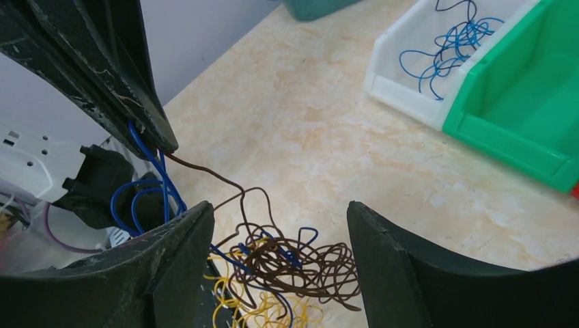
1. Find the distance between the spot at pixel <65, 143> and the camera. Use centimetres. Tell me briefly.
The camera is separated from the spot at pixel <65, 143> by 34.4 cm.
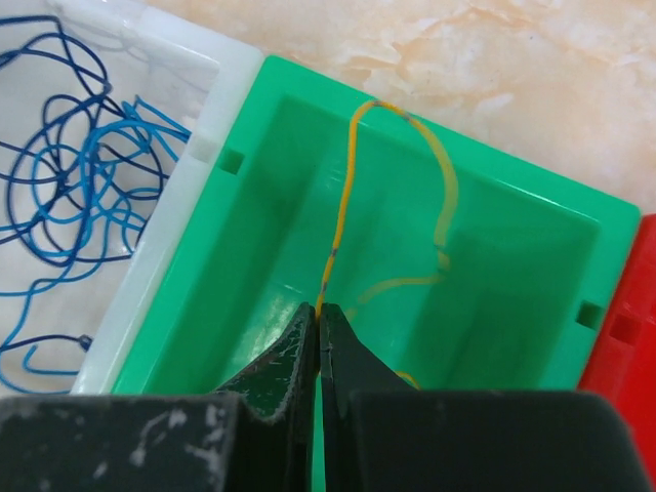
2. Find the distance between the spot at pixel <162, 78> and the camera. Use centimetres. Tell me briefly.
The camera is separated from the spot at pixel <162, 78> by 14.7 cm.
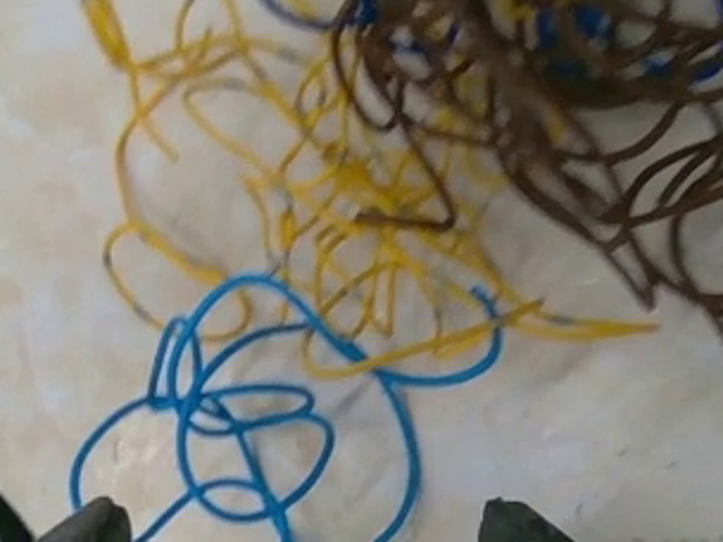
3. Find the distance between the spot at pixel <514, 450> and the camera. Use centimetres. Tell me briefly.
The camera is separated from the spot at pixel <514, 450> by 20.1 cm.
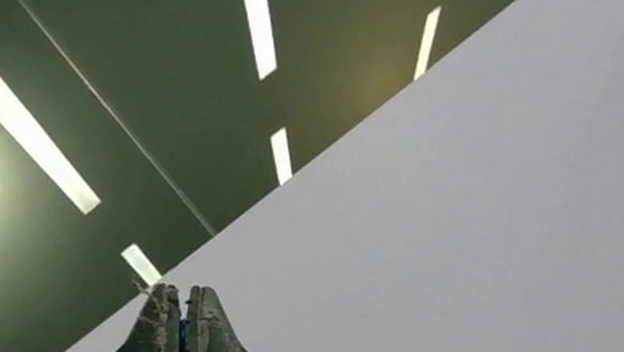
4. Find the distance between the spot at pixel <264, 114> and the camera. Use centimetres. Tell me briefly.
The camera is separated from the spot at pixel <264, 114> by 115.3 cm.
